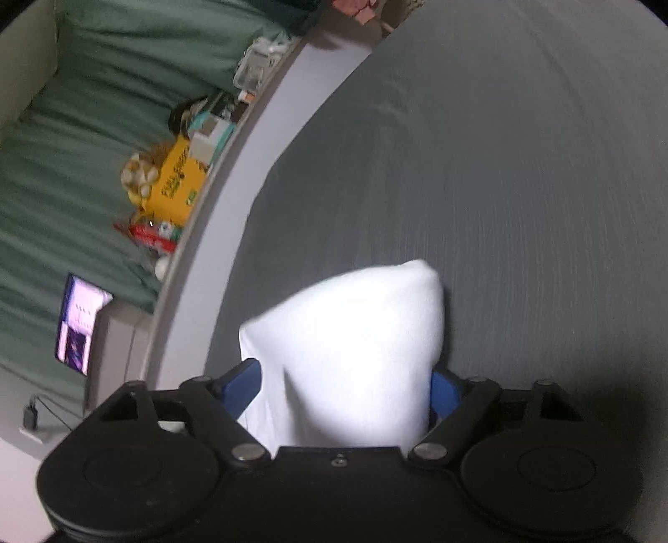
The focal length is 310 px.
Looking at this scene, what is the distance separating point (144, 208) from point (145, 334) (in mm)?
644

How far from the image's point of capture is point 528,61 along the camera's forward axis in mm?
113

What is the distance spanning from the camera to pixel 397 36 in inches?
12.30

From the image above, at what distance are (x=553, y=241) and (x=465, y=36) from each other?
0.668 feet

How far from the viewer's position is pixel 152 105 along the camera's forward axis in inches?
45.29

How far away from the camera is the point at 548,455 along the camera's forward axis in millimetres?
49

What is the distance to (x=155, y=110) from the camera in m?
1.163

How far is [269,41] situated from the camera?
903 millimetres

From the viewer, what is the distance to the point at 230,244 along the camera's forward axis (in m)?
0.760

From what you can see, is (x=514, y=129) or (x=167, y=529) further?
(x=514, y=129)

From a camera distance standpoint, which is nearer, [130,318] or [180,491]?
[180,491]

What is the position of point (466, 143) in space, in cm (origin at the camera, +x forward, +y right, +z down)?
(14.8, 6.9, -8.0)

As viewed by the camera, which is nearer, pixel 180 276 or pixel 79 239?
pixel 180 276

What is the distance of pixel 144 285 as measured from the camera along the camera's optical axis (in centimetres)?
113.2

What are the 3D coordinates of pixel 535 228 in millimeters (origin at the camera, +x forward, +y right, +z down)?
(100, 73, -23)

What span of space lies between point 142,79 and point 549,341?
175.8 centimetres

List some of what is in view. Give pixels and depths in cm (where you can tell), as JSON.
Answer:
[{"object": "white garment", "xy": [355, 351]}, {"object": "green curtain", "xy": [84, 125]}, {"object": "yellow box", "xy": [180, 184], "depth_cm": 100.3}, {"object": "lit screen", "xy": [79, 330], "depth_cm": 69.3}, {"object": "grey sheet", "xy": [522, 188], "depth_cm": 10.8}]

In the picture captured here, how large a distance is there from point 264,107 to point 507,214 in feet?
3.179
